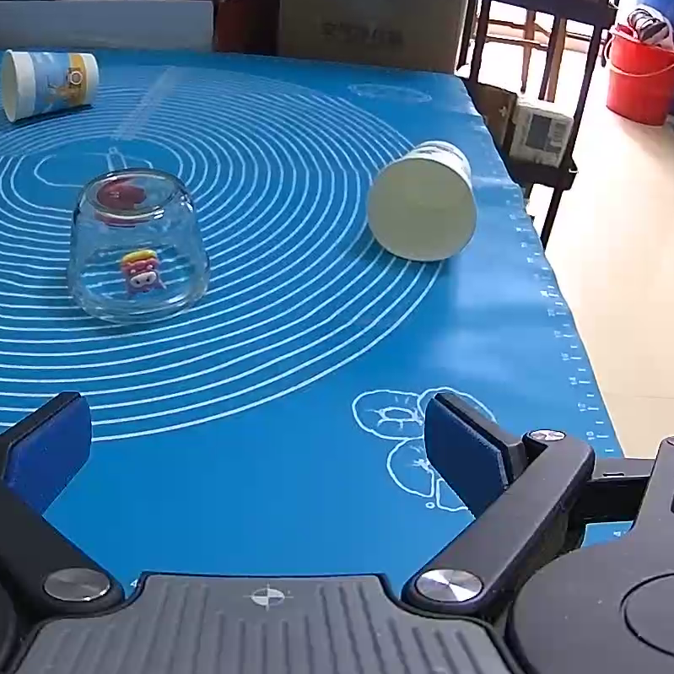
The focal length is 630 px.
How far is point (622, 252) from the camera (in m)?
1.324
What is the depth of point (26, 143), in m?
0.530
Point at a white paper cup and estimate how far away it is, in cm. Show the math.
Position in the image: (422, 202)
Opposite edges: (412, 149), (428, 261)
Apparent span = √((428 − 412)² + (261 − 149)²) = 113 px
True span ≈ 7.3 cm
Distance = focal length × true span ÷ apparent span = 630 × 7.3 ÷ 113 = 40.7 cm
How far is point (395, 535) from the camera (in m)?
0.234
